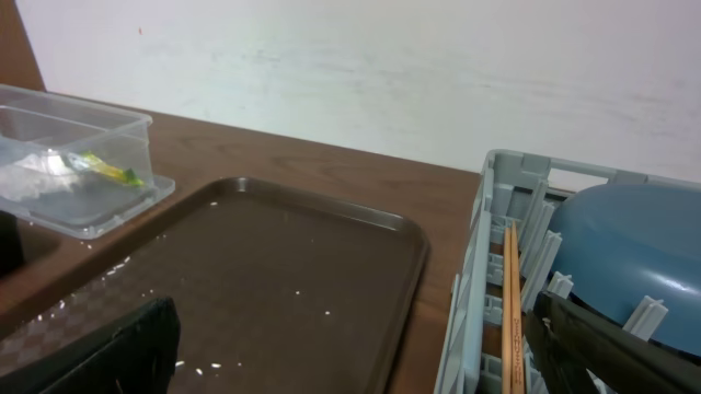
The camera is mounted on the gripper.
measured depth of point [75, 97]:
858 millimetres
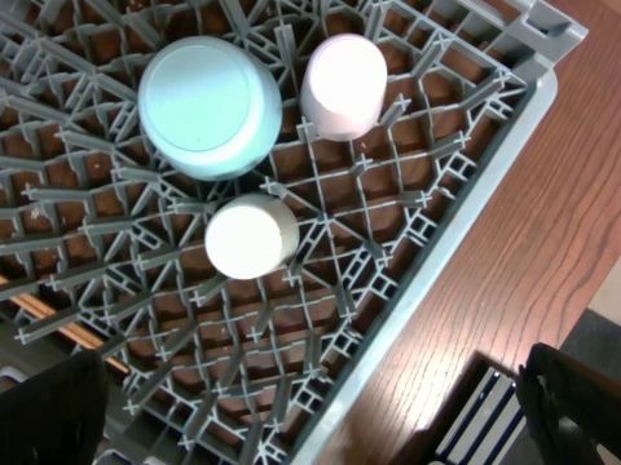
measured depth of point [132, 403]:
385 millimetres
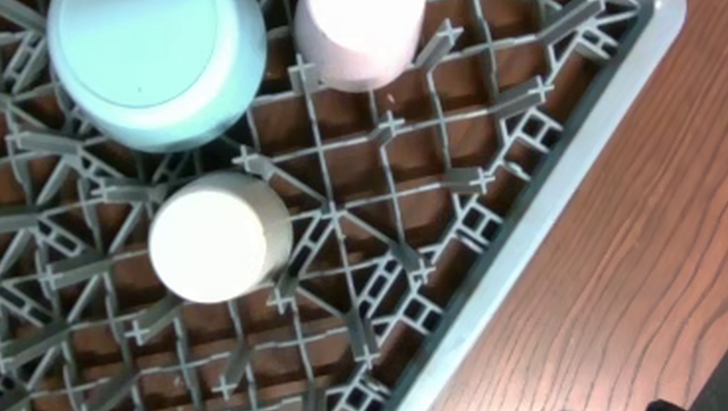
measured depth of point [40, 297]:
398 millimetres
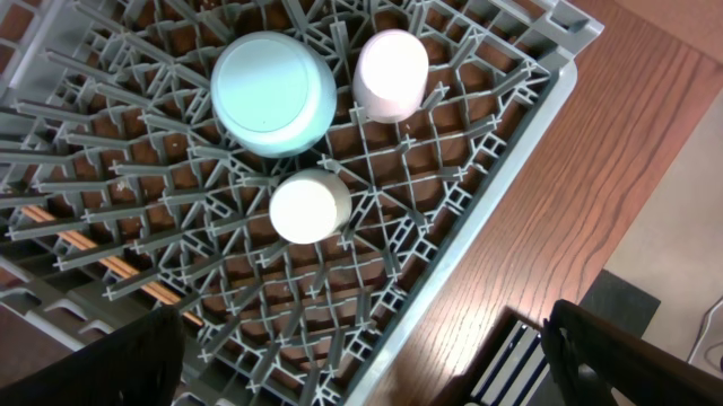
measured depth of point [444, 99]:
401 millimetres
